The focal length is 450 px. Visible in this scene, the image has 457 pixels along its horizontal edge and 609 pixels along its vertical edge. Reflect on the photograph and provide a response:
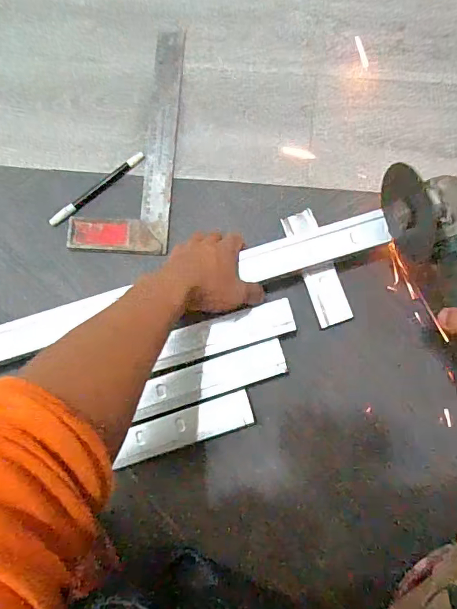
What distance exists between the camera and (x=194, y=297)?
1.332 feet

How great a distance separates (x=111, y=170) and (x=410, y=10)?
1.456ft

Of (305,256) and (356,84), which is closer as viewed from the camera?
(305,256)

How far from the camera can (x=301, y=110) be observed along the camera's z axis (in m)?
0.578

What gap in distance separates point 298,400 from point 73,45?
0.563m

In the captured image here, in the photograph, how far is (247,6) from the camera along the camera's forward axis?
0.605 meters

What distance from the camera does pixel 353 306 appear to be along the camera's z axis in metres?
0.533

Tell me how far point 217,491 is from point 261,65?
53.8 centimetres

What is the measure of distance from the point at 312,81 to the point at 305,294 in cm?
28.2

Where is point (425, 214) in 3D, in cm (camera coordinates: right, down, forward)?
(19.0, -8.7, 43.3)

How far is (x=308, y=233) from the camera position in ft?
1.749

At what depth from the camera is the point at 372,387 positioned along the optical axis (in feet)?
1.781

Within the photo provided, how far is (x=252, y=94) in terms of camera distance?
1.914 ft

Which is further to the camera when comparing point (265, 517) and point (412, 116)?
point (412, 116)

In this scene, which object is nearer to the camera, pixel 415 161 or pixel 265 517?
pixel 265 517

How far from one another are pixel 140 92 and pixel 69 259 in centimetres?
24.1

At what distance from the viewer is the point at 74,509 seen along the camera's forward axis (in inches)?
8.21

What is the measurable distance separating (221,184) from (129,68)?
0.677 ft

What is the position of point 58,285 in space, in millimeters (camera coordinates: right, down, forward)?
(-215, -25, 567)

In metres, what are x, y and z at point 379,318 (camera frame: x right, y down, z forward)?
(0.180, 0.017, 0.533)

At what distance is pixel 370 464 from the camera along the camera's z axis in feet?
1.761
